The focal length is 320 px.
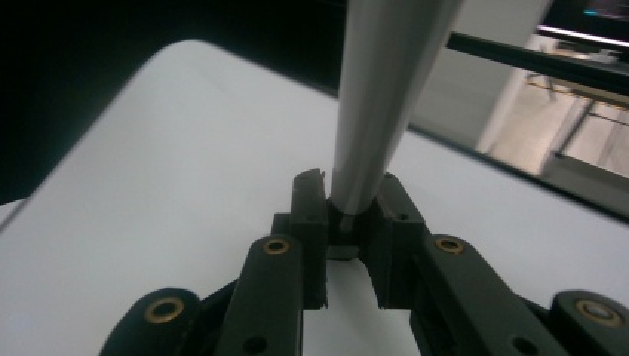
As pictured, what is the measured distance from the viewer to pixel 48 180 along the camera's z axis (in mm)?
187

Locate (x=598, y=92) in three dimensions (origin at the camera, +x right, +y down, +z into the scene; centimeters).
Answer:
(84.9, -25.3, 95.5)

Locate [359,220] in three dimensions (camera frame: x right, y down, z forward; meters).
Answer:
(0.013, 0.012, 0.089)

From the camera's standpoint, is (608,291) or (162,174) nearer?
(608,291)

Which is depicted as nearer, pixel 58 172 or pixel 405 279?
pixel 405 279

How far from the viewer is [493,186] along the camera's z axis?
10.7cm

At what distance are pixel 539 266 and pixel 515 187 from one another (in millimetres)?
25

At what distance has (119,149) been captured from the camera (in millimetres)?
178

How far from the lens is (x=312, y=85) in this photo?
0.498 feet

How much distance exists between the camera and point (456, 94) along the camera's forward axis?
1385 millimetres

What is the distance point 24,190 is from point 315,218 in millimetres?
492

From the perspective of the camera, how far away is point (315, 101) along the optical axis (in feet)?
0.481

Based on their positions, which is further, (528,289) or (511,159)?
(511,159)

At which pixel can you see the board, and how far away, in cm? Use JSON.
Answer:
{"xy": [171, 171], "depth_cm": 15.8}

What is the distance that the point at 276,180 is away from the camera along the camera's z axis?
0.136 m

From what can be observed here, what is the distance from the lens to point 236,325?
0.166ft

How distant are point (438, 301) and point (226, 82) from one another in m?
0.151

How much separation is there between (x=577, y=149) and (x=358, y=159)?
2.460 metres
